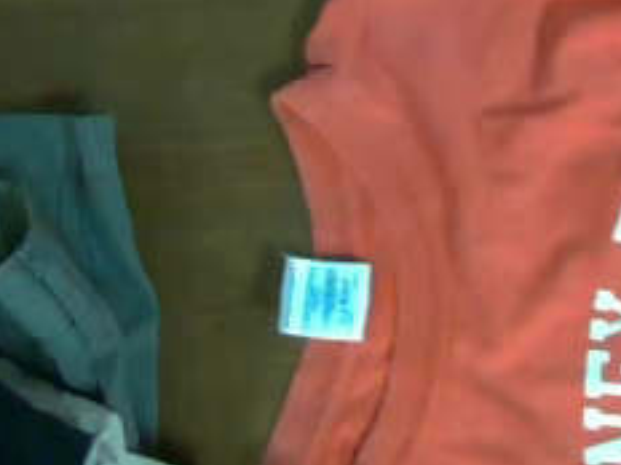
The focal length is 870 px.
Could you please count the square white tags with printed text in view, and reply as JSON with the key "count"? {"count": 1}
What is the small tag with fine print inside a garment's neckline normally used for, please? Showing size and care details
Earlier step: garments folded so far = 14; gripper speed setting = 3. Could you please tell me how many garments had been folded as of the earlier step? As of the earlier step, 14 garments had been folded.
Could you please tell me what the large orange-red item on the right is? A shirt
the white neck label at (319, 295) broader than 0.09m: no
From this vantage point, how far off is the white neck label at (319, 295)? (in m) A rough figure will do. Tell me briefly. Approximately 0.38m.
